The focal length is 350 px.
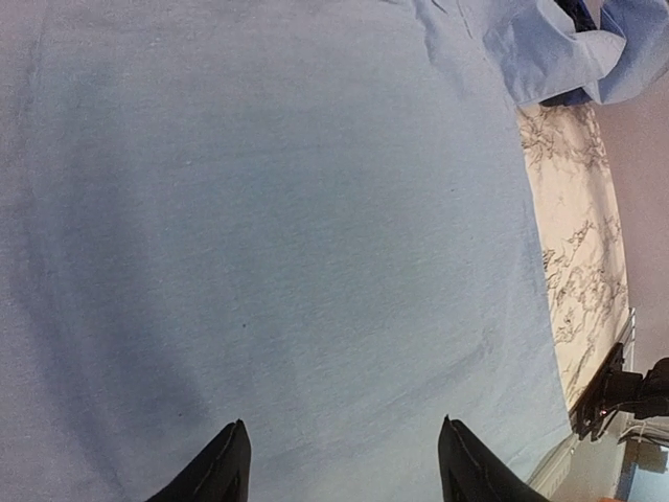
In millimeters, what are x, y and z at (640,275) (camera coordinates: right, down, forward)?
(565, 33, 500)

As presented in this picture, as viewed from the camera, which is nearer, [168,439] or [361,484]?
[168,439]

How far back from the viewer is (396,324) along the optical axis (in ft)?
0.713

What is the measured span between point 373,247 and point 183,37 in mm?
167

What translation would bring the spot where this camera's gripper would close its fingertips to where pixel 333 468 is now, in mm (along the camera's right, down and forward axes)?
(-5, 76, 98)

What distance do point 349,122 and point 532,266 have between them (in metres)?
0.222

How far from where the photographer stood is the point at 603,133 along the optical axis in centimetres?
46.4

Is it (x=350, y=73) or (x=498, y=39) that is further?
(x=498, y=39)

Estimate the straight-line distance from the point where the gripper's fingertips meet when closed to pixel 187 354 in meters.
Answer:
0.098

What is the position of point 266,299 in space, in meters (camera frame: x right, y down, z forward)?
(-0.038, 0.021, 0.177)

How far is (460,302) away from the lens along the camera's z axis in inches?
9.77

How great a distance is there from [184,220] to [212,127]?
0.166ft

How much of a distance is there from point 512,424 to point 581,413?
0.647 ft

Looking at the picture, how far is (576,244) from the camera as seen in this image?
36.4 centimetres

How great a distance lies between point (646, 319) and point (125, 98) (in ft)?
2.698

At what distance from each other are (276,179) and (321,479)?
0.178 meters

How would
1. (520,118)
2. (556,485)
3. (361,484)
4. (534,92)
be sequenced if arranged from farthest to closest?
1. (556,485)
2. (520,118)
3. (534,92)
4. (361,484)

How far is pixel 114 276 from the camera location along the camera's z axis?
140 millimetres

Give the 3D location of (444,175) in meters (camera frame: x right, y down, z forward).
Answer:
(0.076, -0.060, 0.246)

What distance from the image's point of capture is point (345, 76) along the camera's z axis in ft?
0.679

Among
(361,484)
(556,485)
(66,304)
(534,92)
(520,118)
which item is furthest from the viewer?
(556,485)

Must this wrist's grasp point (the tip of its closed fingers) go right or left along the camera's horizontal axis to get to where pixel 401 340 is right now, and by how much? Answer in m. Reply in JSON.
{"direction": "right", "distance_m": 0.038}

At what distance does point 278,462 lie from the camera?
0.174 m

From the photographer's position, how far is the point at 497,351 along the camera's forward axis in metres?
0.271

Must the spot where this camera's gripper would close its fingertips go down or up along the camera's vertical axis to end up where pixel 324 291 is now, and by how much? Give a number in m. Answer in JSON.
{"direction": "up", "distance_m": 0.035}

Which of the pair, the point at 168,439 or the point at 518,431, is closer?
the point at 168,439

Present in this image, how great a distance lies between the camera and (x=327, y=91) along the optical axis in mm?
200
